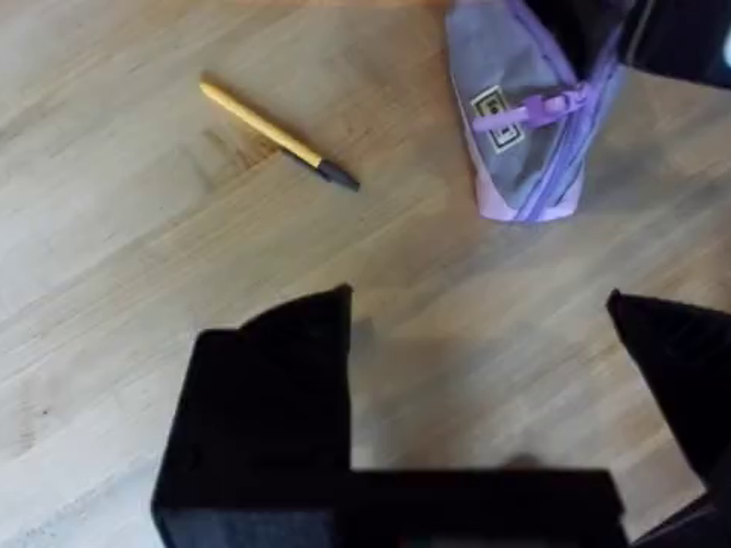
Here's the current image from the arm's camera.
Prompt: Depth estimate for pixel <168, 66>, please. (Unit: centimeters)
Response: 43.3 centimeters

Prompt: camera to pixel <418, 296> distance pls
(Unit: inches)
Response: 15.7 inches

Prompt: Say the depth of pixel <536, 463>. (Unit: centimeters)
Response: 37.8 centimeters

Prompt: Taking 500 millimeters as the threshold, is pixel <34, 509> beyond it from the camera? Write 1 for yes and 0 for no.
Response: 0

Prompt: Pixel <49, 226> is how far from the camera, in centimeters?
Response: 41.1 centimeters

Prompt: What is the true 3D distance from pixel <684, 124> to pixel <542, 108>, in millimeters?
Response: 156 millimeters

